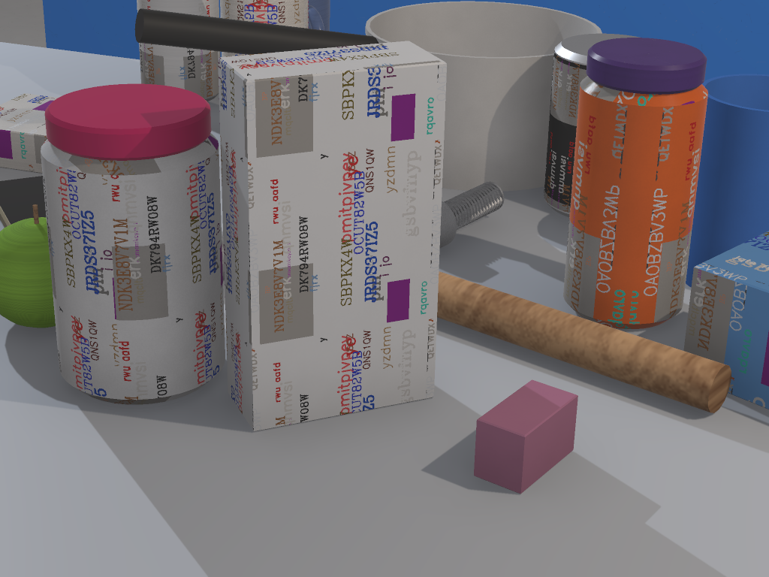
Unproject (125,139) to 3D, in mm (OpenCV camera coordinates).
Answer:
(-116, -67, 619)

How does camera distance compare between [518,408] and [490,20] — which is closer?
[518,408]

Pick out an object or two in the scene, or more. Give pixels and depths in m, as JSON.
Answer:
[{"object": "block", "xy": [525, 436], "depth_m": 0.599}, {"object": "jar", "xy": [634, 181], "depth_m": 0.725}]

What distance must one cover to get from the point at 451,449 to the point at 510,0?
849mm

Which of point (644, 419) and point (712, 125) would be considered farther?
point (712, 125)

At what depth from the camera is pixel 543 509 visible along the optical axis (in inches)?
23.66

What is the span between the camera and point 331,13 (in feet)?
4.860

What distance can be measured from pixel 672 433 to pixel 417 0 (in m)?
0.867

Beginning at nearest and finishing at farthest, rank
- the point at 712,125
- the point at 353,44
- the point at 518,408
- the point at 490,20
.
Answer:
the point at 518,408
the point at 712,125
the point at 353,44
the point at 490,20

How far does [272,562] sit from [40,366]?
0.697ft

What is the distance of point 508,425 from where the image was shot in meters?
0.606

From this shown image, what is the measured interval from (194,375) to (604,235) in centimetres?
23.1

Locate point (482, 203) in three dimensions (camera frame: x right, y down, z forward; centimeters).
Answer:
(6.3, -5.5, 88.7)

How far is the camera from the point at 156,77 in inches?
44.23

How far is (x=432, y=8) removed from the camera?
1067mm

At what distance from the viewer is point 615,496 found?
2.006ft

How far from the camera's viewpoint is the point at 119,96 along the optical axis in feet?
2.181

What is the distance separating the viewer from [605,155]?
72.6 centimetres
